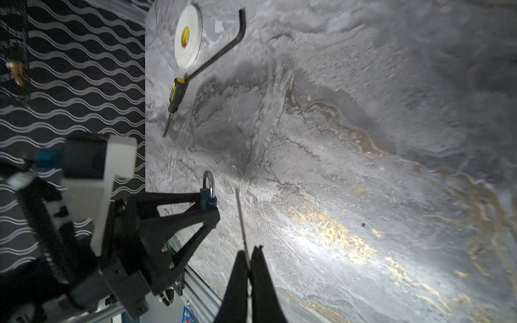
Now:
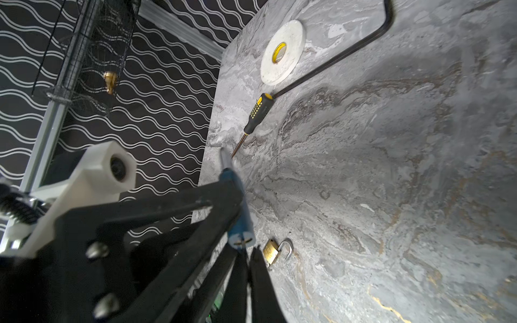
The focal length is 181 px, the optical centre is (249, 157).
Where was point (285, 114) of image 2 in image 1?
[195, 97]
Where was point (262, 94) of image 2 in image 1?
[175, 79]
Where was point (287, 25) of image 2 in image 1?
[188, 8]
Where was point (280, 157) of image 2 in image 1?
[195, 134]
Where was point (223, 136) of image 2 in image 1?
[157, 113]
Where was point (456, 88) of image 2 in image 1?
[266, 92]
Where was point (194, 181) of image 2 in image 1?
[142, 154]
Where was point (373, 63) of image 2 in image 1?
[236, 63]
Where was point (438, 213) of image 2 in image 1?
[257, 167]
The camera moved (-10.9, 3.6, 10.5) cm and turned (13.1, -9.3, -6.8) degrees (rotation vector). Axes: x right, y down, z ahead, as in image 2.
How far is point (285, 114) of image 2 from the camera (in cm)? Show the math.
In image 1: (195, 97)
Lens distortion: small
Without the rotation = (195, 97) rotated by (-13.1, 9.3, 6.8) degrees = (232, 138)
Parallax in x = 232 - 285 = -53 px
Pixels from centre = 232 - 249 = -17 px
Depth = (focal length * move right - pixels from centre * move ahead) / parallax = (181 * (-10.9) - (-17) * 10.5) / (-53) = (-1972.9 - (-178.5)) / (-53) = -1794.4 / (-53) = 33.9 cm
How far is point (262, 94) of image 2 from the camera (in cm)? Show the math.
In image 1: (175, 79)
Lens distortion: small, but non-square pixels can throw off triangulation
Estimated depth: about 35.4 cm
